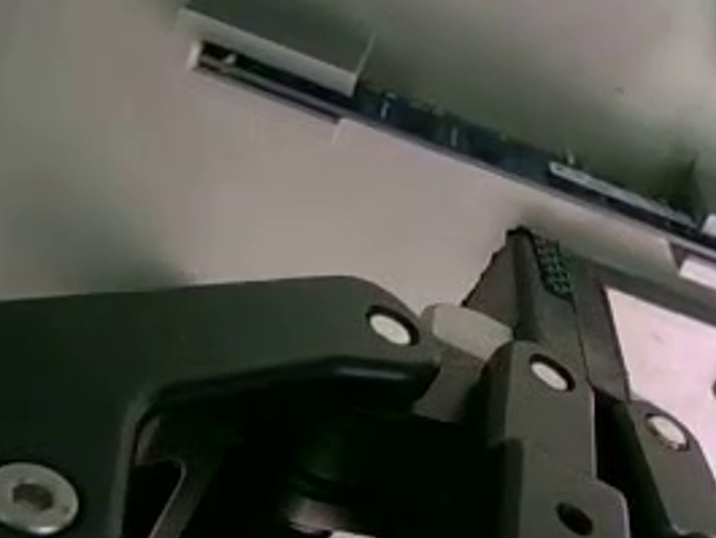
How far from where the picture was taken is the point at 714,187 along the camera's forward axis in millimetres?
226

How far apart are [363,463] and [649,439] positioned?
0.114ft

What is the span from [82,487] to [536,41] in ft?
0.55

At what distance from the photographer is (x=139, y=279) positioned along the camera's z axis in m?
0.26

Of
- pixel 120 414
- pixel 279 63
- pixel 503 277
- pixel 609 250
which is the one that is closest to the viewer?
pixel 120 414

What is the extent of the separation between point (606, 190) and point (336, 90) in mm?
59

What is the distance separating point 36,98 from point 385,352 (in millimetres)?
153

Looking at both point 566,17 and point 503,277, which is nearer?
point 503,277

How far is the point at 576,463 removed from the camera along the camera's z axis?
10.7cm

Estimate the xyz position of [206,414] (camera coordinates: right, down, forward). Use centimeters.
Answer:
(-1.4, 1.4, 10.0)

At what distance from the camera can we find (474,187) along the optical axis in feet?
0.79

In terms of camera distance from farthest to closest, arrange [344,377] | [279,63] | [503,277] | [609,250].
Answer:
[609,250], [279,63], [503,277], [344,377]

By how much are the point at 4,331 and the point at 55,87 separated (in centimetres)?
16.0

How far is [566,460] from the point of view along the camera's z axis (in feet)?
0.35

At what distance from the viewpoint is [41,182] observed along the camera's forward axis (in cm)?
25.4

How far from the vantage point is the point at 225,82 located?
0.21 metres

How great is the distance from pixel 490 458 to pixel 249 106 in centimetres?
15.0

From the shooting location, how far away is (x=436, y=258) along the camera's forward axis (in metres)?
0.25

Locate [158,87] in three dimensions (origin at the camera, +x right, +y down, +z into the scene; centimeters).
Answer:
(-4.2, -3.8, 24.0)

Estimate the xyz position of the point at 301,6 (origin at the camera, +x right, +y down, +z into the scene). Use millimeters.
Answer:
(-11, -54, 228)

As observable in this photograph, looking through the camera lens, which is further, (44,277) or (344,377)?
(44,277)

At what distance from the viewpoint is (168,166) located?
0.25 m

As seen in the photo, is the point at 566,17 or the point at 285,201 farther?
the point at 285,201
